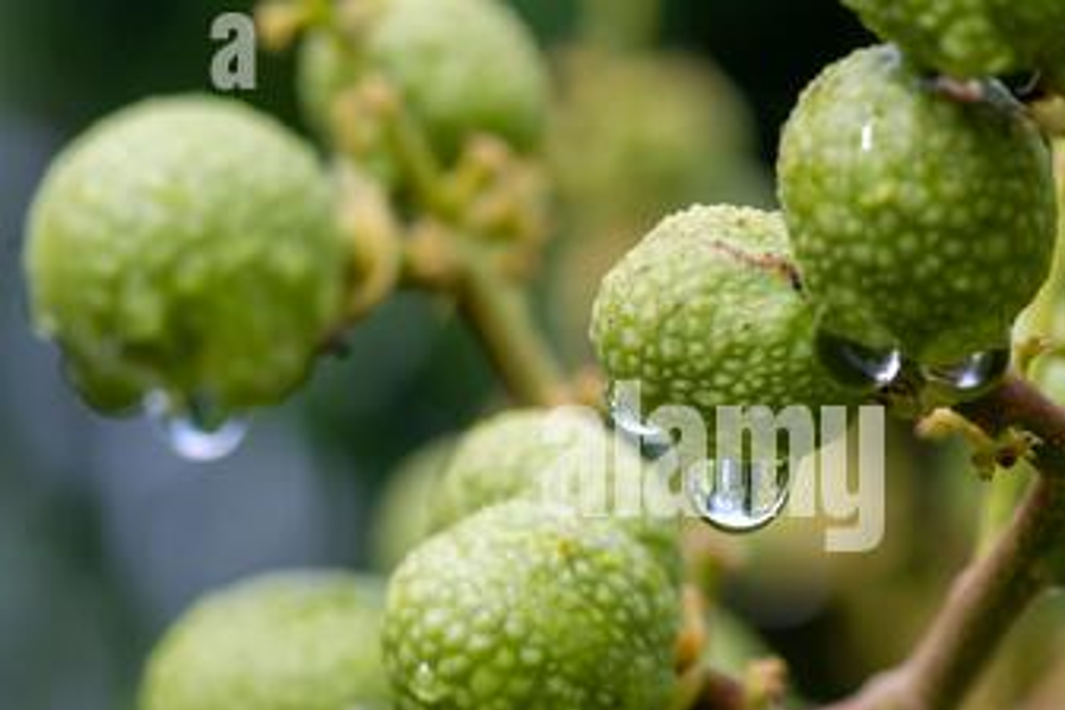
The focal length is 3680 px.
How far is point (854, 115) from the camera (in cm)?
13.7
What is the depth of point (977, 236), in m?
0.137
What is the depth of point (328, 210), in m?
0.194
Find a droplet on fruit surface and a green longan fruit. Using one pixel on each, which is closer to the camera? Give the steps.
Droplet on fruit surface: at (740, 492), depth ≈ 15.0 cm
Green longan fruit: at (185, 255), depth ≈ 18.5 cm
Compare the depths: 15.0 < 18.5
Answer: droplet on fruit surface
